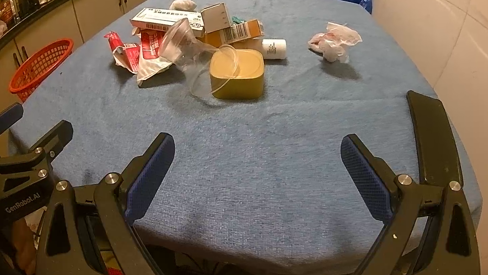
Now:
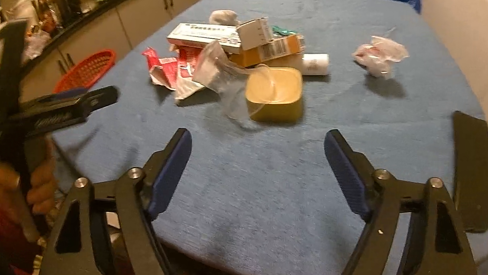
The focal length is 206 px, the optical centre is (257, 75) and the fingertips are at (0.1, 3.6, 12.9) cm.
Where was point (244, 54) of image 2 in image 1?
[206, 37]
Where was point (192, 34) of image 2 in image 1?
[156, 17]
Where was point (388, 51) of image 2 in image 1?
[343, 37]
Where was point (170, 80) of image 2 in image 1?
[131, 64]
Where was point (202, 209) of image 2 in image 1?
[174, 186]
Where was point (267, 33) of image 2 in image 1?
[229, 17]
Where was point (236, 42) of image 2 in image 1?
[199, 25]
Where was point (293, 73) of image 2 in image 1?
[254, 54]
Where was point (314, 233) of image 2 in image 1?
[293, 199]
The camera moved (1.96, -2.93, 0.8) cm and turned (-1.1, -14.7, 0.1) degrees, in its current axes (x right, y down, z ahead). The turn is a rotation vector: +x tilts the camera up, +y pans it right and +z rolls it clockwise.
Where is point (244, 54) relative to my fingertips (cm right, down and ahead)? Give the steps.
In image 1: (206, 37)
Lens distortion: small
Corrected for the turn = (206, 37) rotated by (1.1, 14.7, -0.1) degrees = (260, 34)
Parallax in y = 34 - 54 = -20 px
Pixels from centre = 34 - 75 = -41 px
Depth = (focal length * move down - pixels from centre * move ahead) / parallax = (206 * (-2.93) - (-41) * 0.8) / (-20) = (-603.58 - (-32.8)) / (-20) = -570.78 / (-20) = 28.5 cm
Right of the camera = (x - centre x) * depth / focal length = (244 - 257) * 28.5 / 206 = -1.8 cm
Down from the camera = (y - centre y) * depth / focal length = (54 - 75) * 28.5 / 206 = -2.9 cm
From the fingertips = (right, down, depth) - fingertips = (-1.8, -2.9, 28.5) - (0.1, 3.6, 12.9) = (-1.9, -6.5, 15.6) cm
Between the fingers? no
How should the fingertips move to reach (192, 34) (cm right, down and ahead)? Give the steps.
In image 1: (156, 17)
Lens distortion: too large to triangulate
Estimated depth: about 28.9 cm
Right of the camera: about -9.6 cm
Down from the camera: about -6.0 cm
From the fingertips = (right, down, depth) - fingertips = (-9.6, -6.0, 28.9) - (0.1, 3.6, 12.9) = (-9.7, -9.6, 16.0) cm
Between the fingers? no
